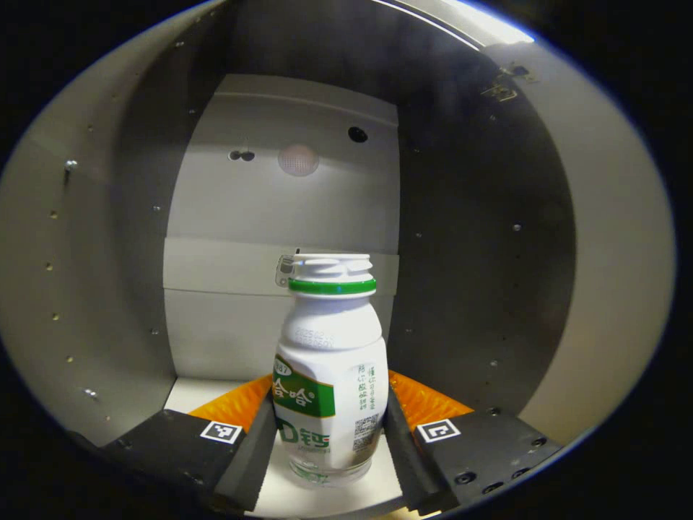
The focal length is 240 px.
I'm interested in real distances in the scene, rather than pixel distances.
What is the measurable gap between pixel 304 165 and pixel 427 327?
322 mm

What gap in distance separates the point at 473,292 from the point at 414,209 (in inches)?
6.95

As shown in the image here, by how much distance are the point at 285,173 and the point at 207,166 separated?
117 millimetres

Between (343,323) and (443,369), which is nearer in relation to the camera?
(343,323)

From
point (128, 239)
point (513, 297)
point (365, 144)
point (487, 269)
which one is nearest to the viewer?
point (128, 239)

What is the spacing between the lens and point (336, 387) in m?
0.077

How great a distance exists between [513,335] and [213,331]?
1.183 ft

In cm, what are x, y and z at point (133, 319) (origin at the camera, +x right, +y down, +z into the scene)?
(-20.5, 6.6, 14.5)

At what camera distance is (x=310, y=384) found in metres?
0.077

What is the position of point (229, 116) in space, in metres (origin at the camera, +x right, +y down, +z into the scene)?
(-0.180, -0.265, 0.268)

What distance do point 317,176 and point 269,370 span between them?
1.119 feet

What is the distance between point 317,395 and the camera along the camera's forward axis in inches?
2.99

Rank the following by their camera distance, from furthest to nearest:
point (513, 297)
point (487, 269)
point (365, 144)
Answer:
point (365, 144)
point (487, 269)
point (513, 297)

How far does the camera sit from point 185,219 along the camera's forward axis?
0.249m

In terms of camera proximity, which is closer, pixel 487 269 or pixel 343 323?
pixel 343 323

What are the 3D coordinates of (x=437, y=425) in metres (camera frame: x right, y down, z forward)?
(0.038, 0.072, 0.063)

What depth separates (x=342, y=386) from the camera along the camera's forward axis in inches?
3.08

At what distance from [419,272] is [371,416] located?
269 mm

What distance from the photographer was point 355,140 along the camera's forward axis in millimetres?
355

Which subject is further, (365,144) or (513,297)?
(365,144)

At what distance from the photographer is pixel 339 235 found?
33.8cm

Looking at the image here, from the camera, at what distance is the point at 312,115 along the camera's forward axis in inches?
12.81

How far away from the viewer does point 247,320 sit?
0.932ft
